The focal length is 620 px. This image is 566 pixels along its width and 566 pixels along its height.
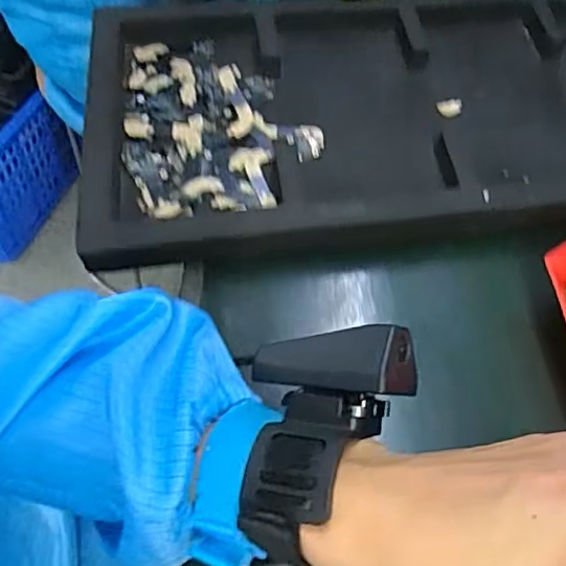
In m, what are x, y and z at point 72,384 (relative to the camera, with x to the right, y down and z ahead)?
(-0.088, 0.041, 0.283)

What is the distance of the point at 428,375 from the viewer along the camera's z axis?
40.2cm

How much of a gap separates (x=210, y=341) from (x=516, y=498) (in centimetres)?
14.6

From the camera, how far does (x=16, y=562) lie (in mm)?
424

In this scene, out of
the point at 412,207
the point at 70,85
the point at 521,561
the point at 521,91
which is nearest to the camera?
the point at 521,561

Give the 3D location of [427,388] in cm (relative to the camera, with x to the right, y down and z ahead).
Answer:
(9.3, 6.6, 40.1)

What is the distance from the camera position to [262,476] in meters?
0.247

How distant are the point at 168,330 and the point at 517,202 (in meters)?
0.232

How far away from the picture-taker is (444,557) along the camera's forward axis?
0.213 meters

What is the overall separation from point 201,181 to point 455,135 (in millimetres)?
184

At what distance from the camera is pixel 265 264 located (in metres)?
0.410

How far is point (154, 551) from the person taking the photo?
0.262 metres

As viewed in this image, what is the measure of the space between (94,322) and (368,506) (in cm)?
14.1

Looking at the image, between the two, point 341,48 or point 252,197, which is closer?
point 252,197

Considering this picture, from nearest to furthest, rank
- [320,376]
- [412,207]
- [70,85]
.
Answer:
[320,376], [412,207], [70,85]

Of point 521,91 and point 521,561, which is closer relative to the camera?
point 521,561

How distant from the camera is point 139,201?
0.414 metres

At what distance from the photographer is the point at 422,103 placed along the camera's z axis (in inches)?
17.67

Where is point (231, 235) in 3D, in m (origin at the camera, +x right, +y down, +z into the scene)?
(-0.030, -0.029, 0.373)

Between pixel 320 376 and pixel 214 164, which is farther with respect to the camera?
pixel 214 164

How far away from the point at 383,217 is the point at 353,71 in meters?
0.148

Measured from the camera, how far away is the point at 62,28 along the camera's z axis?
654 mm

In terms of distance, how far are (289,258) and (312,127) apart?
10.2 centimetres
